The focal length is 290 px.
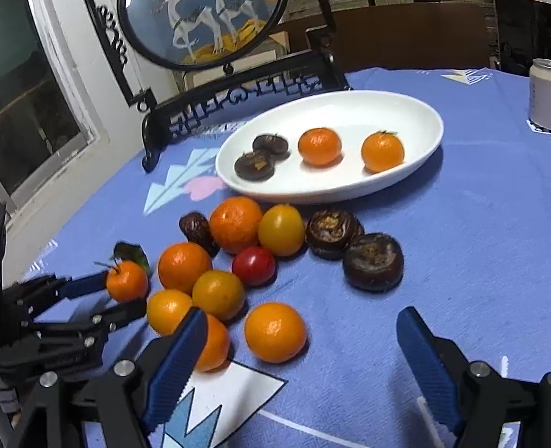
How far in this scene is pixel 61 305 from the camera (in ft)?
0.924

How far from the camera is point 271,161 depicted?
307 mm

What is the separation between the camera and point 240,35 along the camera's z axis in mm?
424

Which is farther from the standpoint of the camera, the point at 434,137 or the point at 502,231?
the point at 434,137

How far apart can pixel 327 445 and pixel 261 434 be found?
0.037 m

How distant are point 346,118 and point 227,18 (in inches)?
10.89

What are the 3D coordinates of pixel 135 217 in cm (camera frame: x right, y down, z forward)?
(-19.3, -0.9, 36.9)

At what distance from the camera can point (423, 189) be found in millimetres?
236

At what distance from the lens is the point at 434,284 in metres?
0.166

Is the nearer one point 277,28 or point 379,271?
point 379,271

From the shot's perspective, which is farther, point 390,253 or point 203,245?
point 203,245

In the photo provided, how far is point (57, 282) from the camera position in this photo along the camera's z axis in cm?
21.2

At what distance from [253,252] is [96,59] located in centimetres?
144.7

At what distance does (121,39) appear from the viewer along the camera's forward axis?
40.2 centimetres

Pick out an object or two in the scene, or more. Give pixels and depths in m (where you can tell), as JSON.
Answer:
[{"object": "pale drink can", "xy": [550, 95]}, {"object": "serving dish", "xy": [420, 121], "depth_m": 0.292}, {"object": "orange", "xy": [275, 332], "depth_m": 0.150}]

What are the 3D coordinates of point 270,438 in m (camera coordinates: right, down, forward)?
(-0.006, 0.117, 0.127)

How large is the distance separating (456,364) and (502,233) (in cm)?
15.9

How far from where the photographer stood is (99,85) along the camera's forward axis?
1.098m
